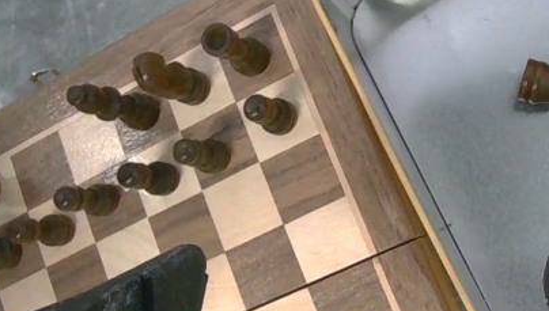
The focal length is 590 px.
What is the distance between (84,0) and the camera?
1.145 ft

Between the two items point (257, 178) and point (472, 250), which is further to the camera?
point (257, 178)

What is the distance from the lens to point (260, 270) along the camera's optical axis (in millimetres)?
262

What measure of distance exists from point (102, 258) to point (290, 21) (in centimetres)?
14.2

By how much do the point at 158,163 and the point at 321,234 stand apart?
8.2 cm

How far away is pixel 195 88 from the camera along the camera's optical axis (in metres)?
0.279

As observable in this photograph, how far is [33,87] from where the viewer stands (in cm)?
35.8

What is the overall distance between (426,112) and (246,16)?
9.2 cm

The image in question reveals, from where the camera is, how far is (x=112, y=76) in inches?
12.02

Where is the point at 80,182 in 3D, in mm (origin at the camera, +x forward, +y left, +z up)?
(307, 91, -14)

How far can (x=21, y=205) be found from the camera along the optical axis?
32.0 centimetres

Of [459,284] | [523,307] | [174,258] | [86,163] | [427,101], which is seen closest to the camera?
[174,258]

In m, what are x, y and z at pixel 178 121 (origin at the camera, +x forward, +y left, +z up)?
(0.287, 0.042, 0.015)

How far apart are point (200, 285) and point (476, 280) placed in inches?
5.38

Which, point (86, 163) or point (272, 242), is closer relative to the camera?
point (272, 242)

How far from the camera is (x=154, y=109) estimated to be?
0.290 m

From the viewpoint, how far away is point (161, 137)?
29.1 centimetres

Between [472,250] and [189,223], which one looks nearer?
[472,250]

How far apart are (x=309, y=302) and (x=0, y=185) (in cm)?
17.3

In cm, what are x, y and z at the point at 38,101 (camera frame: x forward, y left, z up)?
(32.3, 11.4, 2.6)

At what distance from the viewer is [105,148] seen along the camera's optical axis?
30.3cm

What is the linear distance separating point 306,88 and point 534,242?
0.391ft

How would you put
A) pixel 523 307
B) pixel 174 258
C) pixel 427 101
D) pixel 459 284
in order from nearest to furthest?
pixel 174 258 < pixel 459 284 < pixel 523 307 < pixel 427 101
